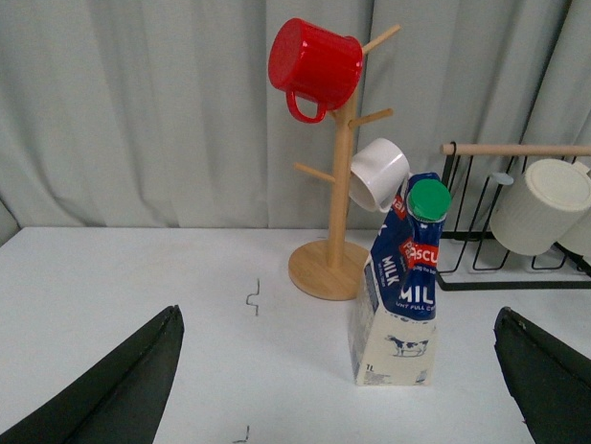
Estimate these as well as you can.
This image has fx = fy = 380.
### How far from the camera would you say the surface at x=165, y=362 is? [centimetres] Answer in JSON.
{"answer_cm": 8.8}

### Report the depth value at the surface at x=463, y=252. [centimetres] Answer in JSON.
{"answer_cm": 55.6}

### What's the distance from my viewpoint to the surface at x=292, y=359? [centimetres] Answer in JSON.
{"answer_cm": 40.7}

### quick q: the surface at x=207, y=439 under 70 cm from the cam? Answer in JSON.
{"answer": true}

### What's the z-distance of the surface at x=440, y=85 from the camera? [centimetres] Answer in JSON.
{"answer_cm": 49.2}

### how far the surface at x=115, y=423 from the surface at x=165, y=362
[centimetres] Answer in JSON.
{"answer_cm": 1.9}

